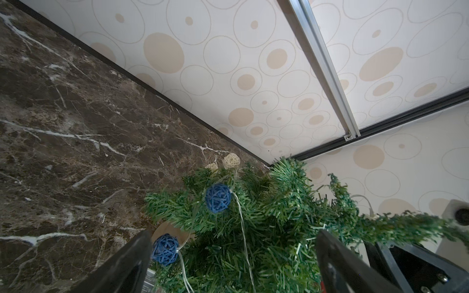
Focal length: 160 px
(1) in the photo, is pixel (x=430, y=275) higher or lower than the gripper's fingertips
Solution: lower
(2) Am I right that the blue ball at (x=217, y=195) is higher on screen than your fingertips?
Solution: yes
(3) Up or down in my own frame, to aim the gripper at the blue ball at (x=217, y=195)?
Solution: down
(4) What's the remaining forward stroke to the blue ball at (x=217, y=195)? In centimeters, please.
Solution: roughly 6.8 centimeters
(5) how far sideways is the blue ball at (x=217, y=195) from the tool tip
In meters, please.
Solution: 0.016 meters left
